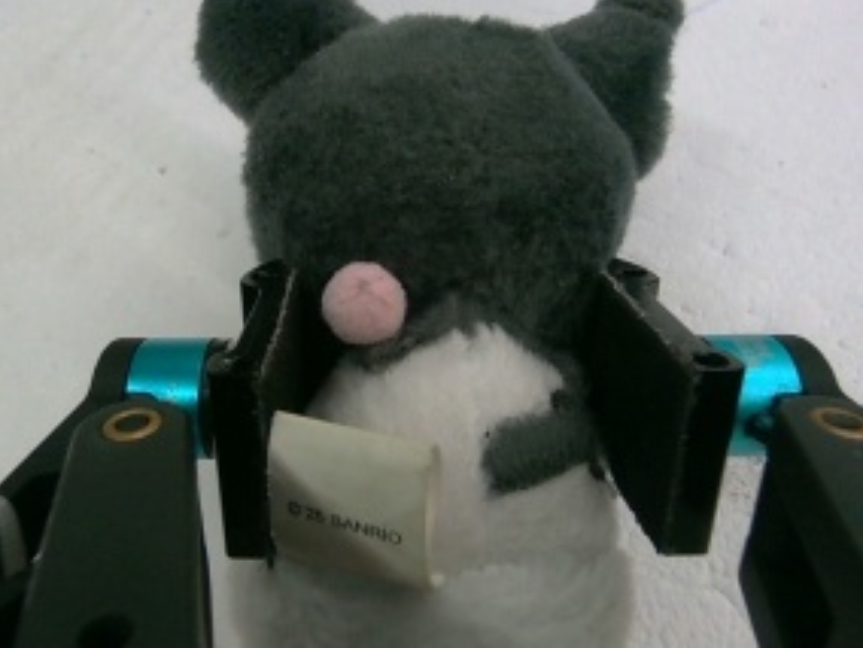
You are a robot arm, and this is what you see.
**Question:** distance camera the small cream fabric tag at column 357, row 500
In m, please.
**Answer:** It's 0.069 m away.

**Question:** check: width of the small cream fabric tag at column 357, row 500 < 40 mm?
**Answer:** Yes

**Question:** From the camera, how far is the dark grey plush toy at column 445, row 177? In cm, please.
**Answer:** Its depth is about 7.1 cm.

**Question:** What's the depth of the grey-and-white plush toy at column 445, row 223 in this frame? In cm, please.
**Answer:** Estimated at 7.2 cm.

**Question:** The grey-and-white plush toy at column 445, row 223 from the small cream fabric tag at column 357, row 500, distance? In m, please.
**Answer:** ~0.031 m

